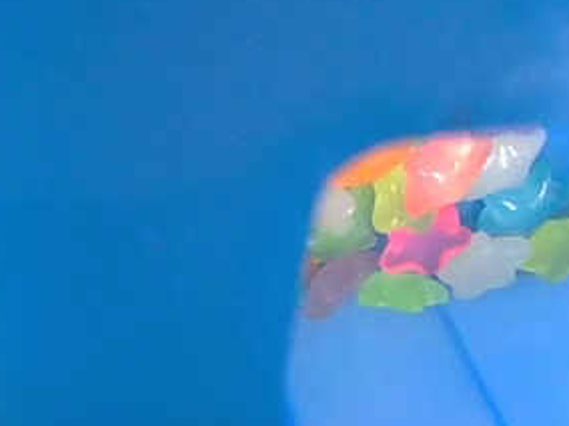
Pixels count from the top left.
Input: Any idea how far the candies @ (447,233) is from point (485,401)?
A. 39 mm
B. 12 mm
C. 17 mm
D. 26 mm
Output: A. 39 mm
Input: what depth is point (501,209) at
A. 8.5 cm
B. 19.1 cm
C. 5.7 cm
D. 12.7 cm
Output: B. 19.1 cm
